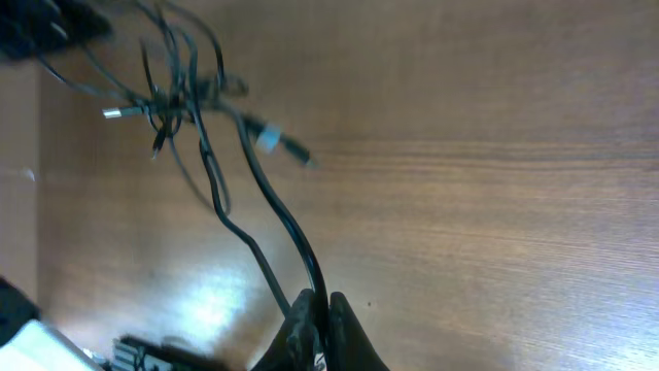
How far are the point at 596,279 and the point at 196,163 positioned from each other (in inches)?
21.77

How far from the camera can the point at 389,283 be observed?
407 mm

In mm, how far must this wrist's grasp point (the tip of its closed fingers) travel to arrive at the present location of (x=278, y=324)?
428

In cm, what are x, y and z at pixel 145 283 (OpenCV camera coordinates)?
(-34.0, 18.7, 62.3)

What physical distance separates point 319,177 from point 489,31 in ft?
0.854

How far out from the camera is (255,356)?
19.72 inches

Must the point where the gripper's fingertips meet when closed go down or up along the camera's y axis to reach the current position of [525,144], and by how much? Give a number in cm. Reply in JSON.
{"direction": "up", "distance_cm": 7.6}

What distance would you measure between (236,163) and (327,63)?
0.206m

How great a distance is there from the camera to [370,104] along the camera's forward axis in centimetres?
42.1

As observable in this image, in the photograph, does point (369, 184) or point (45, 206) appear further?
point (45, 206)

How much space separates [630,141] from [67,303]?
1.022 m

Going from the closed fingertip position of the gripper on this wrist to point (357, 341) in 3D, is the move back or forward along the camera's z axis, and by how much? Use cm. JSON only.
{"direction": "back", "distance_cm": 3.0}

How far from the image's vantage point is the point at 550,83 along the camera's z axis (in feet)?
1.090

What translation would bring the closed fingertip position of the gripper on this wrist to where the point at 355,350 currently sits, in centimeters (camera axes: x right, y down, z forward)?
(0.6, -0.4, -3.4)

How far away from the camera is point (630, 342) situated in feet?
0.989

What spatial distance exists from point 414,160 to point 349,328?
344mm

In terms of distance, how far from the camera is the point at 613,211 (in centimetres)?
30.8

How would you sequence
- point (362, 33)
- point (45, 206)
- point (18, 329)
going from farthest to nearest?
1. point (45, 206)
2. point (362, 33)
3. point (18, 329)

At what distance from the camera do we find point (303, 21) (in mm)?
469

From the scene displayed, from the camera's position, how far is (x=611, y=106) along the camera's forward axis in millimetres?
310

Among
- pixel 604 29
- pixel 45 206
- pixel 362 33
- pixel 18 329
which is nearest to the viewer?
pixel 18 329

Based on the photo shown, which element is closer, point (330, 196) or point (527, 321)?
point (527, 321)

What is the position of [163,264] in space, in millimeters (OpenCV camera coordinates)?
(-295, 144, 601)

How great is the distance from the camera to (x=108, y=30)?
1.126 feet

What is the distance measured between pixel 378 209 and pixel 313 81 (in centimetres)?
19.6

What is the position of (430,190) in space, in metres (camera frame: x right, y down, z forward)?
(0.120, 0.007, 0.385)

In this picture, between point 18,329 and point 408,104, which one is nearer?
point 18,329
